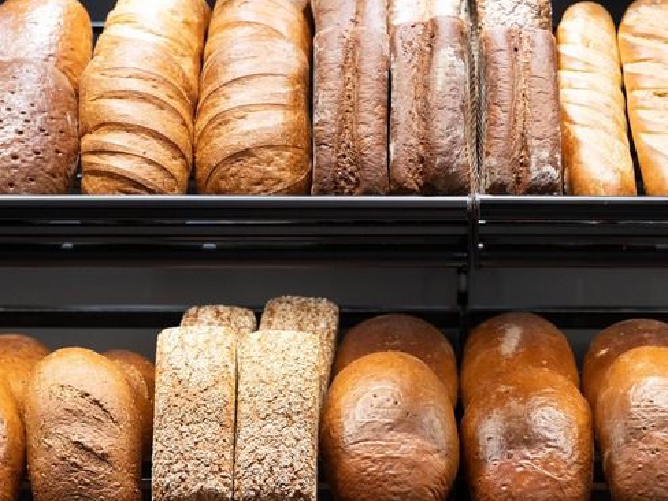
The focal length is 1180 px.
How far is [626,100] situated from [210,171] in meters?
0.85

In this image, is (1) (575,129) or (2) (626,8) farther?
(2) (626,8)

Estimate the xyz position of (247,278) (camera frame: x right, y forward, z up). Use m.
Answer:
(-0.20, 2.75, -0.07)

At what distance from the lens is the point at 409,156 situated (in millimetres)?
2109

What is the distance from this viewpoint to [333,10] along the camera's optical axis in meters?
2.34

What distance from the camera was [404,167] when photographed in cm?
211

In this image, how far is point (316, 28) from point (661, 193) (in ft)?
2.45

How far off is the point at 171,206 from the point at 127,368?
390mm

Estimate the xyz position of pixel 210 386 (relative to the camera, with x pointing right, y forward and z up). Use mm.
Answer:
(-211, 2021, -232)

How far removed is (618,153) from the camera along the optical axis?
2.20 meters

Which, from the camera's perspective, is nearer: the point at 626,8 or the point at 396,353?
the point at 396,353

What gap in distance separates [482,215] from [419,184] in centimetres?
15

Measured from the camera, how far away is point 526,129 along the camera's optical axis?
211 cm

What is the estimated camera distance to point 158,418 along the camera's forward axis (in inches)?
79.7

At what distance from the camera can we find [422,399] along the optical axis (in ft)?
6.87

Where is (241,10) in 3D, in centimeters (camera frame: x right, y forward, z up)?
(-19, 239, 49)

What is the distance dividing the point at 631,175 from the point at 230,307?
811 millimetres

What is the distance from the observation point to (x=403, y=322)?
7.93 ft

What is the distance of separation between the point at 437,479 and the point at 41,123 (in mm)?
980

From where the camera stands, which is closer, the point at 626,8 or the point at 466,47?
the point at 466,47

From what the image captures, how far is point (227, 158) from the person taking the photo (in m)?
2.18
